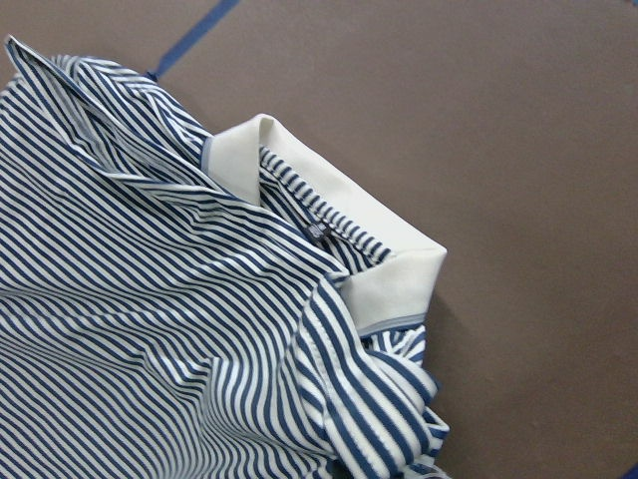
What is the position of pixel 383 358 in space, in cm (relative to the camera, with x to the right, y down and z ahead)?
(3.4, 6.4, 24.6)

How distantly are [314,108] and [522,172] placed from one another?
0.14 meters

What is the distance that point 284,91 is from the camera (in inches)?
12.22

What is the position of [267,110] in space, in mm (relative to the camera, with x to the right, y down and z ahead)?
(-36, -86, 311)

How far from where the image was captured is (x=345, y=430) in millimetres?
232

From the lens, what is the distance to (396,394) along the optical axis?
0.23m

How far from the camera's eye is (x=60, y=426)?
0.31m

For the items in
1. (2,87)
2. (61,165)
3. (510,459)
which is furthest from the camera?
(2,87)

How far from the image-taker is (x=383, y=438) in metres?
0.23

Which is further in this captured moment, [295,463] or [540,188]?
[540,188]

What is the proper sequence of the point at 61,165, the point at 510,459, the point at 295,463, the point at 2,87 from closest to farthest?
1. the point at 295,463
2. the point at 510,459
3. the point at 61,165
4. the point at 2,87

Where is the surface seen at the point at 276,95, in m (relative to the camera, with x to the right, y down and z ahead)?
(-0.029, -0.096, 0.311)

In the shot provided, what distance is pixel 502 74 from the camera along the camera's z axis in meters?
0.29

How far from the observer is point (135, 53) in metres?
0.32

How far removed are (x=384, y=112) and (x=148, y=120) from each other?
6.16 inches

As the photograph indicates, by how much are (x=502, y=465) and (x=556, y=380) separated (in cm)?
6.1

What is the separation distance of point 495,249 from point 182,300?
20.1 centimetres

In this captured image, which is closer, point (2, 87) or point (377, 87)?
point (377, 87)

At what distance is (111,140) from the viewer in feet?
1.02

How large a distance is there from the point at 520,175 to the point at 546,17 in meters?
0.10

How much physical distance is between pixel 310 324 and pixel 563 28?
0.804ft

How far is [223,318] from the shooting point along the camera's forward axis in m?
0.29

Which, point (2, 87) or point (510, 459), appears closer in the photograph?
point (510, 459)
